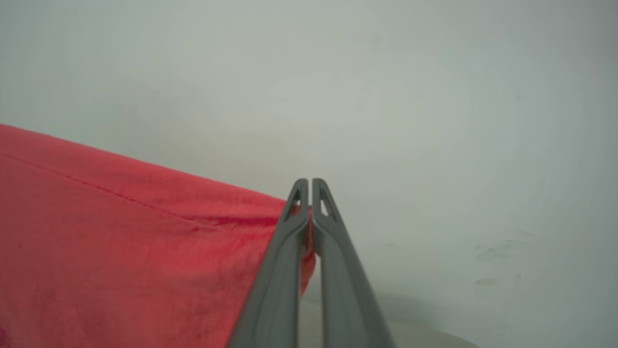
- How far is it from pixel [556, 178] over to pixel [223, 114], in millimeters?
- ~546 millimetres.
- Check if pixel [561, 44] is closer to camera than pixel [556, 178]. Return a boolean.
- True
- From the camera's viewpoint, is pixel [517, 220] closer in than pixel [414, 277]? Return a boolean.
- True
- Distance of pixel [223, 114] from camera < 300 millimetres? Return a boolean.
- False
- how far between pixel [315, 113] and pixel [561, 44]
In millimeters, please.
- ~334 millimetres.
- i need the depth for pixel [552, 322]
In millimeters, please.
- ~487 millimetres.
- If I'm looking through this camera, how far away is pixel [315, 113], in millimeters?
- ~379 millimetres.
